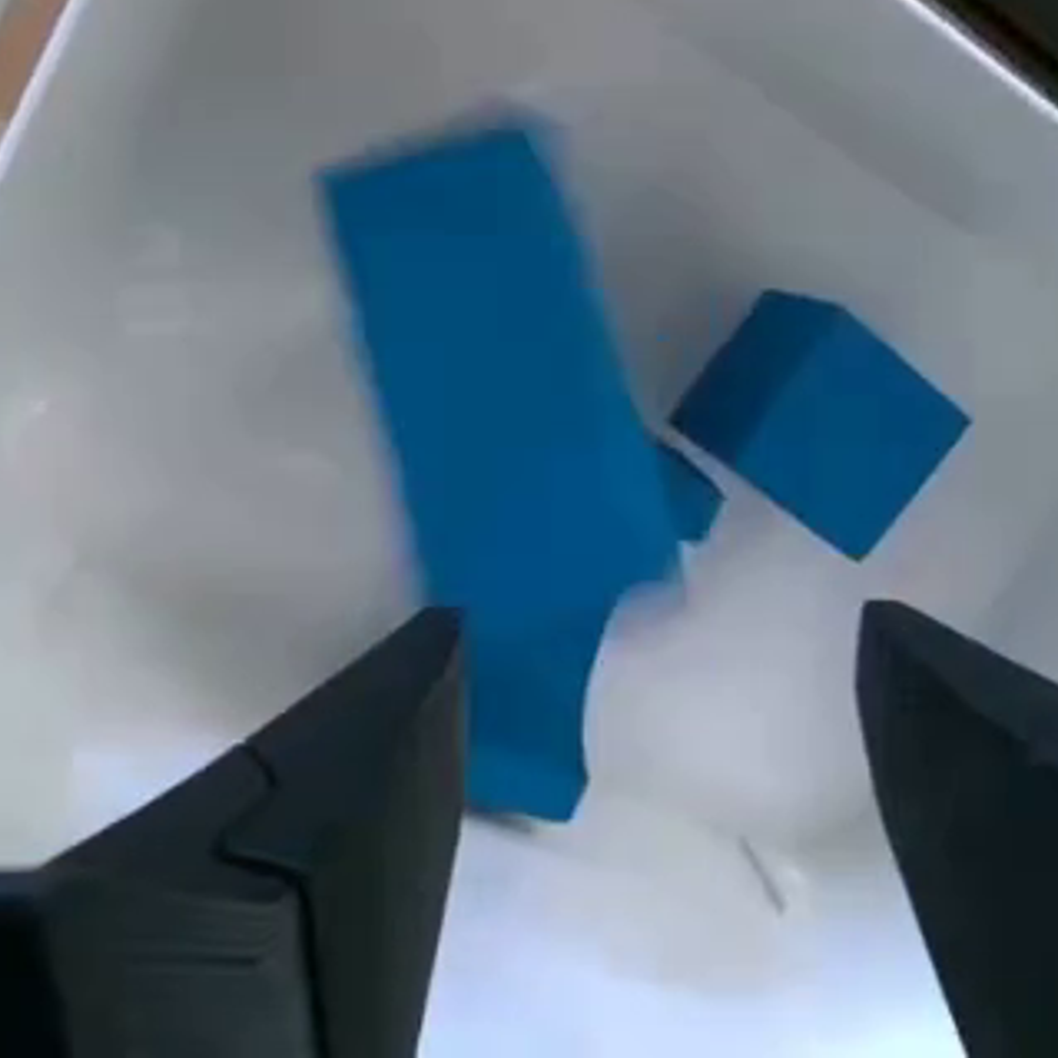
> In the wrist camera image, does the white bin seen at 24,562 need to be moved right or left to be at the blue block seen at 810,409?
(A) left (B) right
B
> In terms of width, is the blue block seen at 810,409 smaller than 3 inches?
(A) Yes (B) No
A
